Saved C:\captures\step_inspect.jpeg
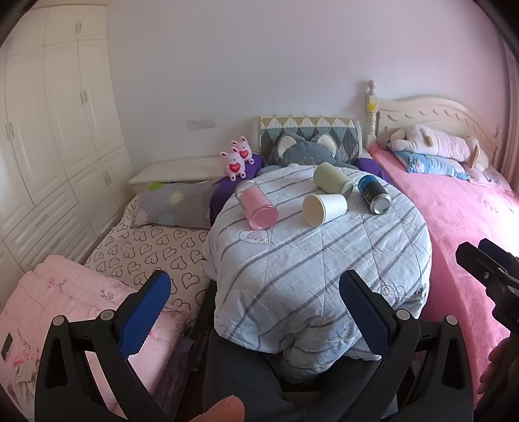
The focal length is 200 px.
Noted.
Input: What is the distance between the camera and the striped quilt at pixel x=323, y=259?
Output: 36.7 cm
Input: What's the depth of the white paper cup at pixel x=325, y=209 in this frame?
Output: 40.7 cm
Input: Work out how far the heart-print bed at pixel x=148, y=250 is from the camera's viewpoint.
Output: 103.8 cm
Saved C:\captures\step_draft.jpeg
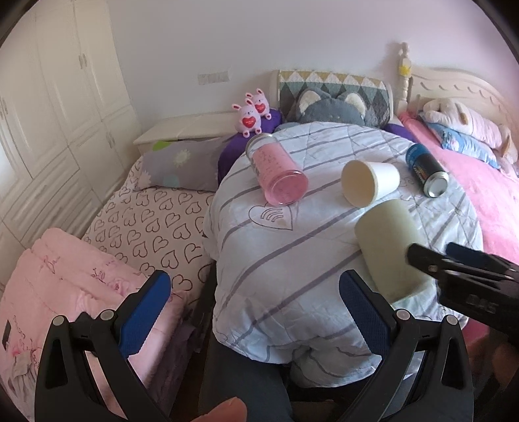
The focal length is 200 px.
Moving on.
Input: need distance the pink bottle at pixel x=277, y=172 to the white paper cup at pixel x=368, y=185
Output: 13.3 cm
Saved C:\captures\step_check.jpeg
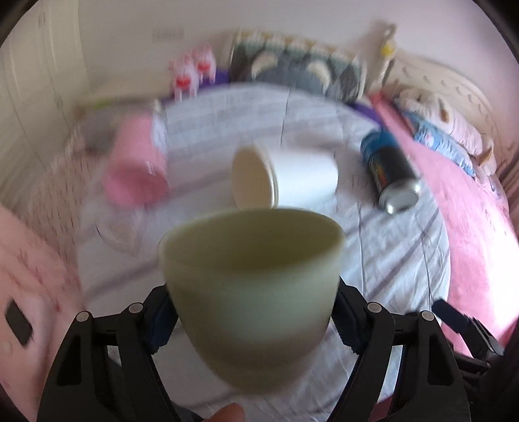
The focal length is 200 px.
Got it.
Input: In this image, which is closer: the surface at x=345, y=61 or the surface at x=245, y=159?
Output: the surface at x=245, y=159
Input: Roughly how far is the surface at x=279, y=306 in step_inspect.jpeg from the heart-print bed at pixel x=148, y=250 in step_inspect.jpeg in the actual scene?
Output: 98.2 cm
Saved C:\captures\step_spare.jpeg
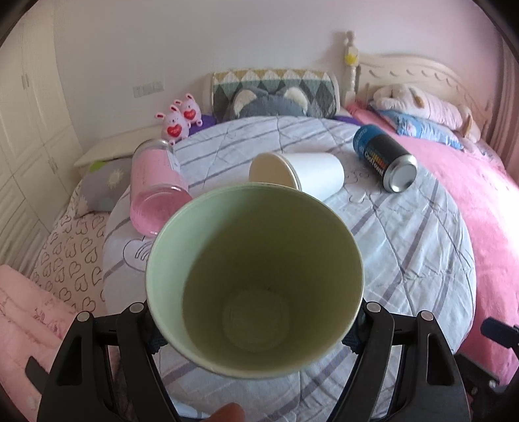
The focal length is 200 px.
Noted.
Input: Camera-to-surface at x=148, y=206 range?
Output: 17.3 cm
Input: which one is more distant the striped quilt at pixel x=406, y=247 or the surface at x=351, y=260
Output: the striped quilt at pixel x=406, y=247
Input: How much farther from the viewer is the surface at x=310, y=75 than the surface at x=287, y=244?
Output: 81.2 cm
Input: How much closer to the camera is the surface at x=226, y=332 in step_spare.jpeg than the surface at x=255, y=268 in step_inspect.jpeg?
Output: 25.1 cm
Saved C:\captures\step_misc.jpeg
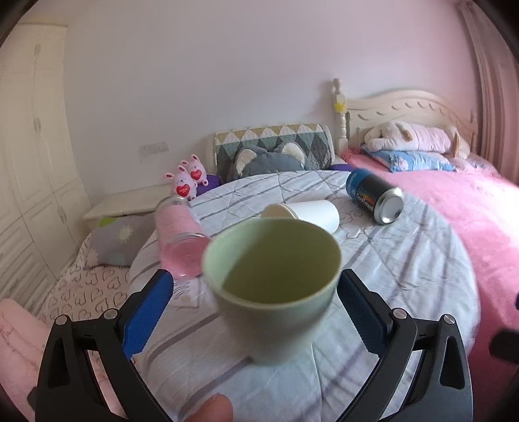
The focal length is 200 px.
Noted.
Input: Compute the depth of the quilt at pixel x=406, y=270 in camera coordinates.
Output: 18.9 cm
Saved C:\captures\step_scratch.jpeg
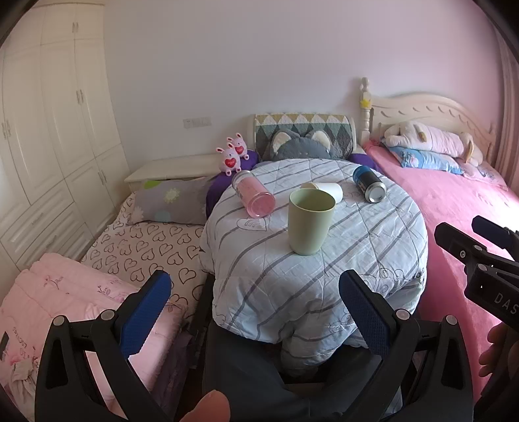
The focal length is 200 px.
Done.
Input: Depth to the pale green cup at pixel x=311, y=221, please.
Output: 30.6 cm
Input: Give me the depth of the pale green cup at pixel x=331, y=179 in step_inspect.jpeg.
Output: 52.7 cm
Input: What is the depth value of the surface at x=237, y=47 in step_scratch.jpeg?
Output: 113.0 cm
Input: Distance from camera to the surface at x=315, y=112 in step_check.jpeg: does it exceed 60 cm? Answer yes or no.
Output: no
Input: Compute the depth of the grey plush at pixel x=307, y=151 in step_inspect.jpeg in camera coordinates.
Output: 113.4 cm
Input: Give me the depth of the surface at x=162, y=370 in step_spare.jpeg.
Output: 10.6 cm
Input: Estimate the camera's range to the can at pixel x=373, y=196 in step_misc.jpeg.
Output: 27.9 cm
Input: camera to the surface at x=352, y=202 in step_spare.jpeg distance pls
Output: 23.0 cm
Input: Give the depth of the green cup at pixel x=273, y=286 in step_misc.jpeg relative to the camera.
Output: 15.1 cm
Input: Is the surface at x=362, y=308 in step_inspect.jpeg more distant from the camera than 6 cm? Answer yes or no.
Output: yes
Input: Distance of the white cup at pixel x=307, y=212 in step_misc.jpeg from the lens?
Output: 22.8 cm
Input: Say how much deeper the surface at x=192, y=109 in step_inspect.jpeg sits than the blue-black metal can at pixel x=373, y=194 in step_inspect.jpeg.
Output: 102.2 cm
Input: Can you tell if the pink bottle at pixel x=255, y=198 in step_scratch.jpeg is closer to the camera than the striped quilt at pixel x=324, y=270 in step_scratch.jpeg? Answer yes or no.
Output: no
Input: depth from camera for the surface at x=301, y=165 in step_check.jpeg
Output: 16.9 cm
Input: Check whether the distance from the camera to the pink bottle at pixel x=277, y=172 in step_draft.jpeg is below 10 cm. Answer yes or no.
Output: no
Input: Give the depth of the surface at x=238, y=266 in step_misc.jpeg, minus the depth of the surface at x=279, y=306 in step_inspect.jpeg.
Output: -18.9 cm
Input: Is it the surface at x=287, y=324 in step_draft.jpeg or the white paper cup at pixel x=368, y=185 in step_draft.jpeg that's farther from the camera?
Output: the white paper cup at pixel x=368, y=185 in step_draft.jpeg
